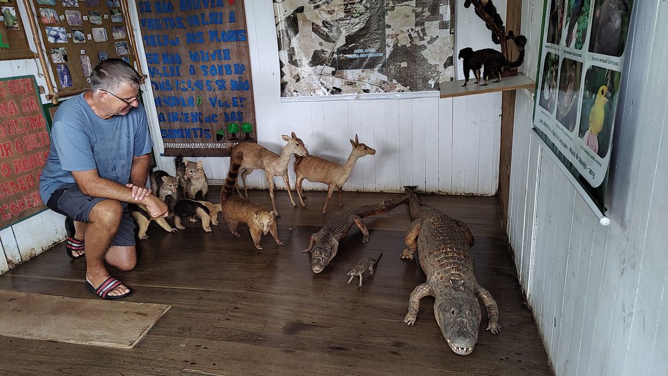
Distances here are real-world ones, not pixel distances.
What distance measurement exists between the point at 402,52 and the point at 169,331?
10.7 feet

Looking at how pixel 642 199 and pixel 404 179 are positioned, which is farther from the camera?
pixel 404 179

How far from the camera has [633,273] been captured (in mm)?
1243

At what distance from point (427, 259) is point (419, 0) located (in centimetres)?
263

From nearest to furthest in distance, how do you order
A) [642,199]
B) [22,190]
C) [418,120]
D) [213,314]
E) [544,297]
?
[642,199], [544,297], [213,314], [22,190], [418,120]

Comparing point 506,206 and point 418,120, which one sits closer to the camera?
point 506,206

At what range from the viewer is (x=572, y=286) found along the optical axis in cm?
181

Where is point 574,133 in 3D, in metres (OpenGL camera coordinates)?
(0.93, 0.21, -1.63)

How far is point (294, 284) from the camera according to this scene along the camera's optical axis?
305 cm

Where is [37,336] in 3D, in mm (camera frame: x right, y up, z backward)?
(-1844, -925, -2627)

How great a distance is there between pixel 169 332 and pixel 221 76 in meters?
3.13

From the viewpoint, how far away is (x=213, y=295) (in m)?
2.99

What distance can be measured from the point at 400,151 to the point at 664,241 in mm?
3627

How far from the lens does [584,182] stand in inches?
60.0

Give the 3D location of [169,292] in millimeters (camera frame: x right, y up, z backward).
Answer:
(-1187, -758, -3053)

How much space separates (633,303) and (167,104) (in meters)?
5.03

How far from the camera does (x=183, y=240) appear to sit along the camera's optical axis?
3932 millimetres

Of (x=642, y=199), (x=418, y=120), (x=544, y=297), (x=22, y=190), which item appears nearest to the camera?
(x=642, y=199)

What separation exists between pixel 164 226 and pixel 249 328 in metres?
1.93

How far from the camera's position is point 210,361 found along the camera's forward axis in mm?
2332

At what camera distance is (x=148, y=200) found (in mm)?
2873

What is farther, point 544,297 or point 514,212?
point 514,212

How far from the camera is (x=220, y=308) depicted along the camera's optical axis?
283cm
